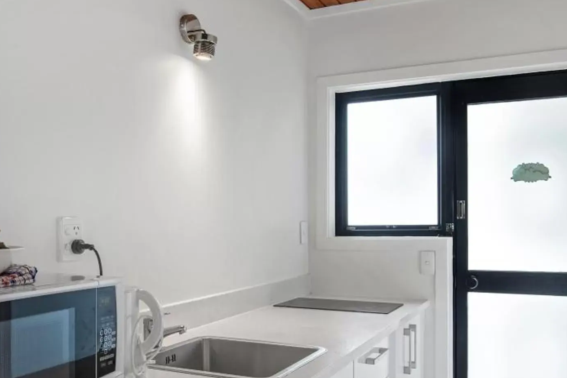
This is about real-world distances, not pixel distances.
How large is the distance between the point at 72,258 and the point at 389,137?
6.52 feet

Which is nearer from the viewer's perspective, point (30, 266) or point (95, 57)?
point (30, 266)

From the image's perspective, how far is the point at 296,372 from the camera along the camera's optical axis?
54.6 inches

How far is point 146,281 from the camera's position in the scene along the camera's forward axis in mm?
1760

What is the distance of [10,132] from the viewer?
1.35m

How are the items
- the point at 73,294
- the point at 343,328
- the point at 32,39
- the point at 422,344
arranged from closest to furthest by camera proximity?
the point at 73,294
the point at 32,39
the point at 343,328
the point at 422,344

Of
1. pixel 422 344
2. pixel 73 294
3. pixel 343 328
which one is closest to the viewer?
pixel 73 294

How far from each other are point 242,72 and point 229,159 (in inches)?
15.8

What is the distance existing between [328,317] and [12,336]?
4.82 ft

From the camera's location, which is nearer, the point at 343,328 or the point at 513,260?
the point at 343,328

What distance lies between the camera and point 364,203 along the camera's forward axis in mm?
3089

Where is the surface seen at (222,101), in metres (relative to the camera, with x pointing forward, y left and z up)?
(2.29, 0.25, 0.34)

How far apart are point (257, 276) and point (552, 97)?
5.37 ft

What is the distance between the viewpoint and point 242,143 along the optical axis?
243cm

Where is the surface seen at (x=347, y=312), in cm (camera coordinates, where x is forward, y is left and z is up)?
(237, -27, -53)

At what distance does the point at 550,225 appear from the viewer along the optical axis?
2701 mm

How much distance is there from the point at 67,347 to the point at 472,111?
238 cm

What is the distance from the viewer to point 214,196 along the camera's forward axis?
2.18m

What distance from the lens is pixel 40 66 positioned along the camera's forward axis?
4.75ft

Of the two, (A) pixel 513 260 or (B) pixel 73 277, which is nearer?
(B) pixel 73 277

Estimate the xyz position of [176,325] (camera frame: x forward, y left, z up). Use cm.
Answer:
(182, 35, -46)

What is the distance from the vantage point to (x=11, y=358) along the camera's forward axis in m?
0.95

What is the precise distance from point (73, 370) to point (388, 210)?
219cm
